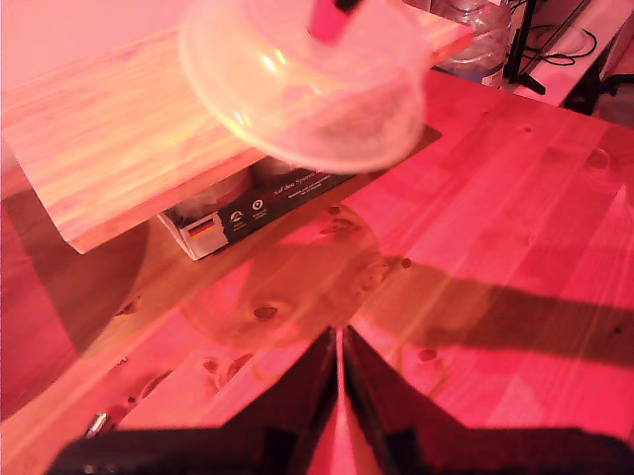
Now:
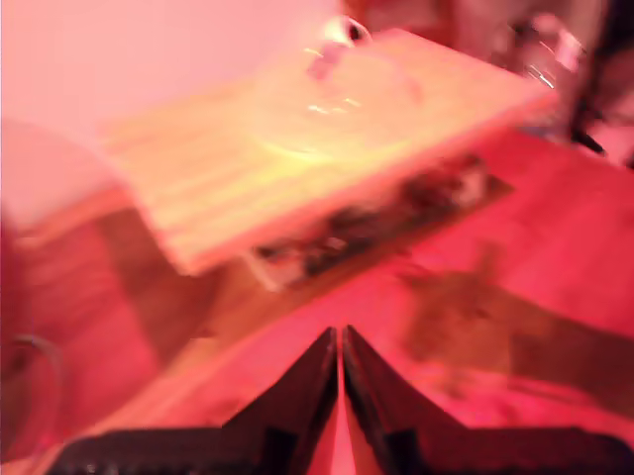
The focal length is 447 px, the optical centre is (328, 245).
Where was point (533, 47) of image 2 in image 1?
out of view
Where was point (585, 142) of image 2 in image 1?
[528, 82]
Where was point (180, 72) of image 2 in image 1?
[81, 31]
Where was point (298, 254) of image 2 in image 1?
[217, 219]
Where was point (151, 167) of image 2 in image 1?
[40, 138]
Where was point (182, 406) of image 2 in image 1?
[103, 385]
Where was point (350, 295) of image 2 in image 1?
[275, 256]
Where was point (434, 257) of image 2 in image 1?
[360, 211]
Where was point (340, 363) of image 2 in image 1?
on the gripper
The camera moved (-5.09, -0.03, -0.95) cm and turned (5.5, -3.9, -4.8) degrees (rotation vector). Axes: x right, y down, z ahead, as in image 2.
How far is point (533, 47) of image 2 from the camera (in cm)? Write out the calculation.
Same point in image 1: out of view, so can't triangulate
Depth ≈ 82.0 cm
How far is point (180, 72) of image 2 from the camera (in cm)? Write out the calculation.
Same point in image 1: (81, 31)
Lens distortion: small
With the camera's turn undone = (81, 31) rotated by (-5.5, 3.9, 4.8) degrees = (144, 70)
Disparity in x = 144 - 180 = -36 px
Pixels from centre = 144 - 328 = -184 px
Depth = (focal length × move right - pixels from centre × move ahead) / disparity = (447 × (-5.09) - (-184) × (-0.95)) / (-36) = (-2275.23 - 174.8) / (-36) = -2450.03 / (-36) = 68.1 cm
